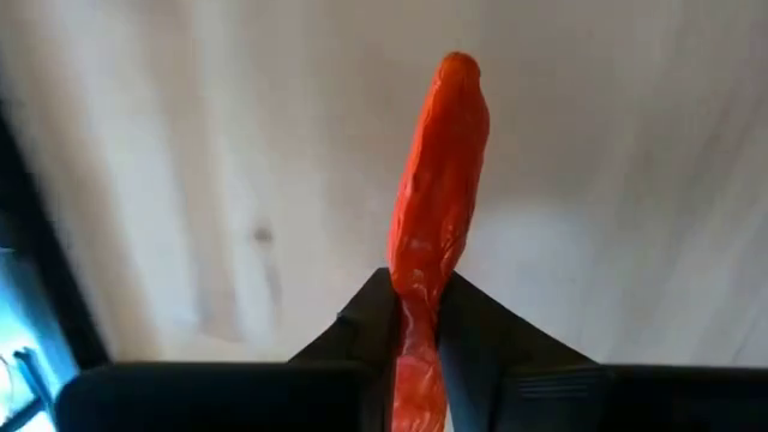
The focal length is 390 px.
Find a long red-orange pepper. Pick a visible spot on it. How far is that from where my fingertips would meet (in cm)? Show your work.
Where the fingertips would meet: at (422, 287), depth ≈ 11.0 cm
Long red-orange pepper: at (441, 175), depth ≈ 7.8 cm
Ahead = object depth − fingertip depth = 7.8 − 11.0 = -3.2 cm
Right of the fingertips ≈ 0.1 cm
Down from the fingertips ≈ -2.8 cm
Total distance = √(ahead² + right² + down²) = √((-3.2)² + 0.1² + (-2.8)²) = 4.3 cm
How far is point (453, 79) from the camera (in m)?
0.07
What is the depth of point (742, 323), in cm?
11.6
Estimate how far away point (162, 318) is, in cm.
19.3
